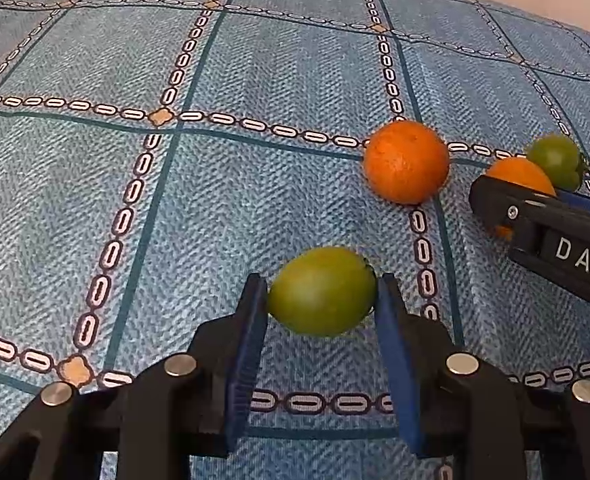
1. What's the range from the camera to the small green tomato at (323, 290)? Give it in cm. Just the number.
11.5
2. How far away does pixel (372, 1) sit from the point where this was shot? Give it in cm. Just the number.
32.5
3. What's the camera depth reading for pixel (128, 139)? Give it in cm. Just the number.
19.1
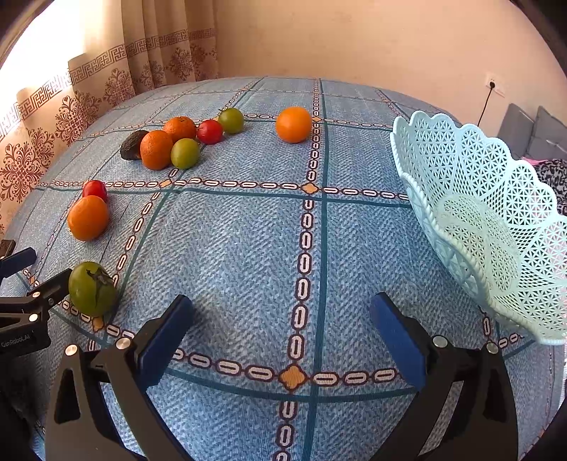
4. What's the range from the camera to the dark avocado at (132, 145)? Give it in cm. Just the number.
17.9
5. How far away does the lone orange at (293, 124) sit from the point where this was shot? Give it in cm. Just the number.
18.9
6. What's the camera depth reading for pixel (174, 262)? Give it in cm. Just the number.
12.8
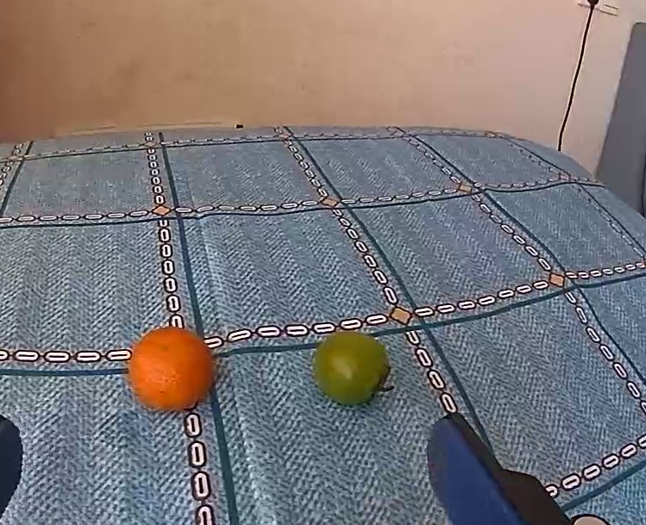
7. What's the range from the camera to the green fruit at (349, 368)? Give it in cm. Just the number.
24.4
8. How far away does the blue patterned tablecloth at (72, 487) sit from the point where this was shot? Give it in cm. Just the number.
19.0
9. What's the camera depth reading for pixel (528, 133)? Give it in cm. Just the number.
140.8
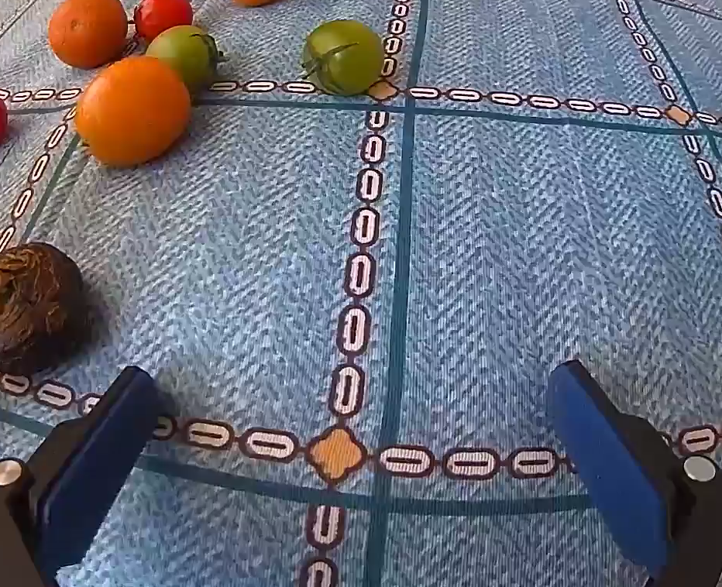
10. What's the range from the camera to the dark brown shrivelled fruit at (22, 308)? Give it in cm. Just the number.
10.0
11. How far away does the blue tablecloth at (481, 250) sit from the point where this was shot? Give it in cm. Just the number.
13.2
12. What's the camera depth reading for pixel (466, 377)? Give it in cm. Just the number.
11.4
